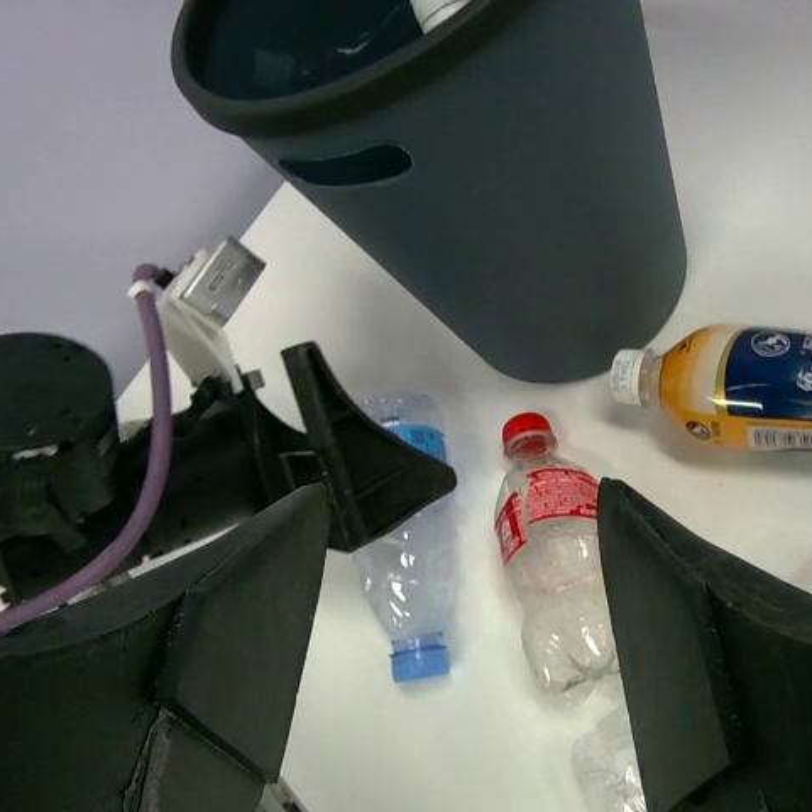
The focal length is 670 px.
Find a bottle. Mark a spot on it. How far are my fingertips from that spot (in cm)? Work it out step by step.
Where the fingertips would meet: pixel (461, 497), depth ≈ 14.9 cm
Bottle: pixel (547, 503), depth ≈ 33.0 cm
Forward = object depth - fingertip depth = 33.0 - 14.9 = 18.1 cm
Right of the fingertips ≈ 3.6 cm
Down from the fingertips ≈ 2.6 cm
Straight-line distance = √(forward² + right² + down²) = √(18.1² + 3.6² + 2.6²) = 18.6 cm
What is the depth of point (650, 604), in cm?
10.3
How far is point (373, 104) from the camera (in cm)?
21.7
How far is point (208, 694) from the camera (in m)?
0.085
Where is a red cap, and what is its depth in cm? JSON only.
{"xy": [525, 423], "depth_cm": 38.8}
